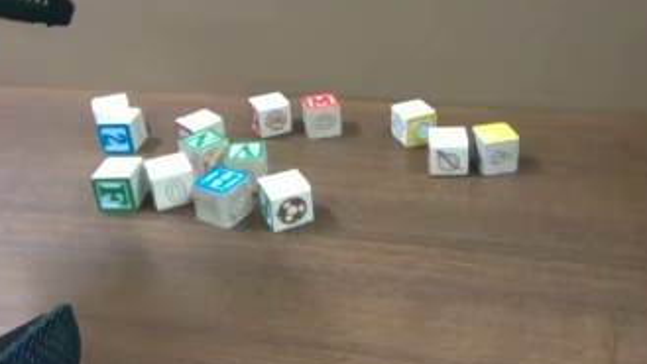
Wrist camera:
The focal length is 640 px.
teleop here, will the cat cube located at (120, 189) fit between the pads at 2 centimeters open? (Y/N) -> N
